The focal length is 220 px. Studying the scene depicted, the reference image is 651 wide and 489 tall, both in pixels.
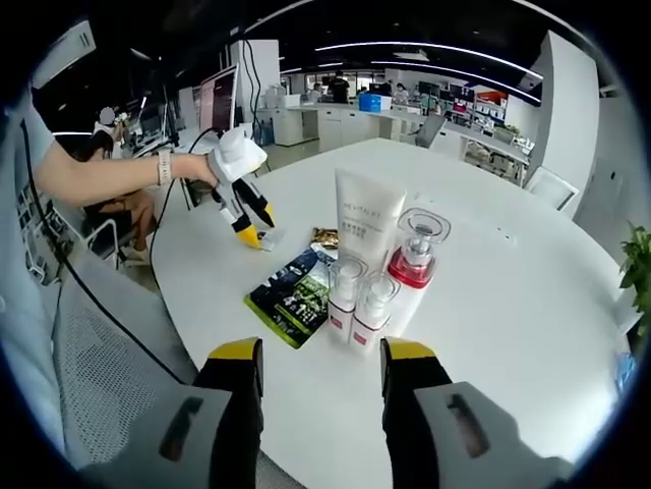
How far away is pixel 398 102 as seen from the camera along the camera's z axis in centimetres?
424.5

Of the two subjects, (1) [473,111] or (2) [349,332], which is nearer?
(2) [349,332]

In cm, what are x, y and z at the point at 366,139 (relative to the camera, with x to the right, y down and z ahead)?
(55.8, -135.4, 249.1)

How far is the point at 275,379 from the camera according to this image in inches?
8.02

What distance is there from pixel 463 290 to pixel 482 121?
5.19 metres

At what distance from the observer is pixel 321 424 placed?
0.535 ft

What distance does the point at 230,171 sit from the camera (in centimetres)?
28.4

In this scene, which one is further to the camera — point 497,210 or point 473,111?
point 473,111

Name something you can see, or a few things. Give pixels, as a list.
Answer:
- watch-like band [163,167]
- round white bench [509,306]

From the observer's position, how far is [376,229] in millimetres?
164

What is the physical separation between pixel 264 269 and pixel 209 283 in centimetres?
9.9

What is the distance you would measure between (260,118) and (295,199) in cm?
380.4

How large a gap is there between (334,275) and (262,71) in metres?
4.56

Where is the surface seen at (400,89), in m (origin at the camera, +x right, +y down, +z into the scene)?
(1.960, -3.951, 4.160)

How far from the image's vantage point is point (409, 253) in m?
0.15

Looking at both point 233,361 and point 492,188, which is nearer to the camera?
point 233,361

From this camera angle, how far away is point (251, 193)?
14.69 inches

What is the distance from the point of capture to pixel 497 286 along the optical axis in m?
0.28
